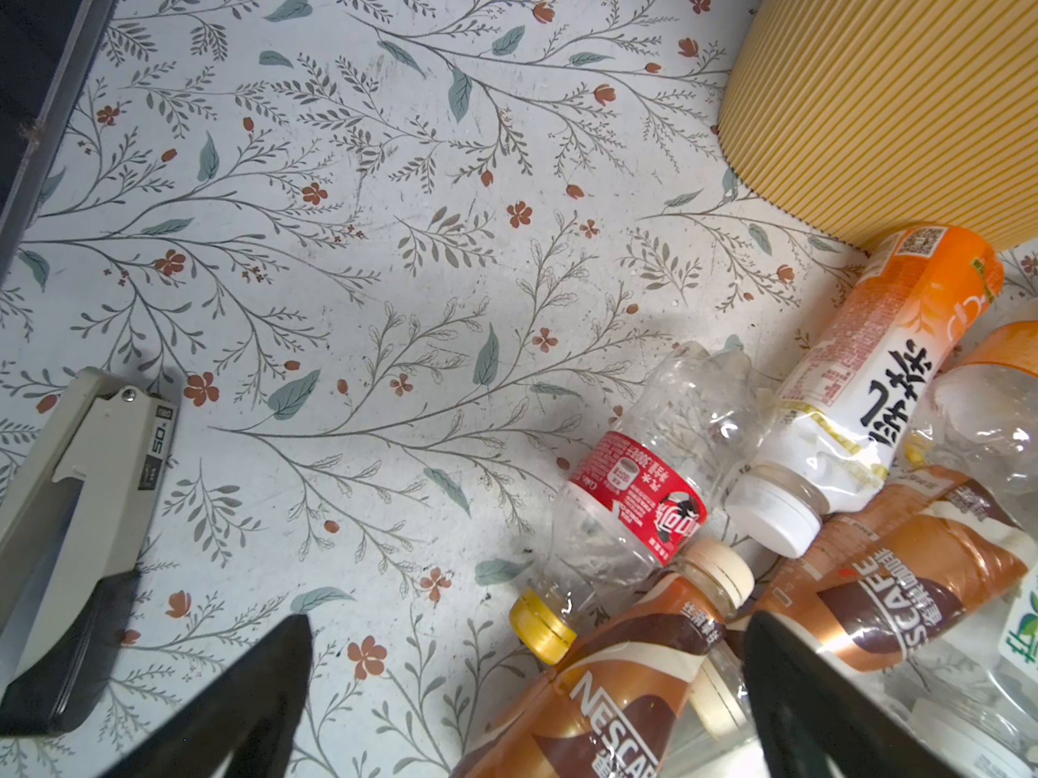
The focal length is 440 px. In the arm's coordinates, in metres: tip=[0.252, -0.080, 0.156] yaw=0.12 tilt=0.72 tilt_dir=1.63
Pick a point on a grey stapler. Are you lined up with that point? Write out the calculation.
Grey stapler: at (21, 641)
Spot straight below the gripper: (506, 562)
Offset right in the picture ≈ -0.218 m
Offset up in the picture ≈ -0.026 m
Picture right, in the arm's axes = (cos(yaw), sin(yaw)) = (cos(0.12), sin(0.12)) = (0.993, 0.120)
Picture up, in the arm's axes = (-sin(yaw), cos(yaw)) = (-0.120, 0.993)
Move = offset right * picture right + offset up * picture up = -0.218 * (0.993, 0.120) + (-0.026) * (-0.120, 0.993) = (-0.213, -0.052) m
Target = tip + move = (0.252, -0.080) + (-0.213, -0.052) = (0.039, -0.132) m
Distance to move = sqrt((-0.213)^2 + (-0.052)^2) = 0.219 m
Lined up (within 0.02 m)? 0.219 >= 0.02, so no
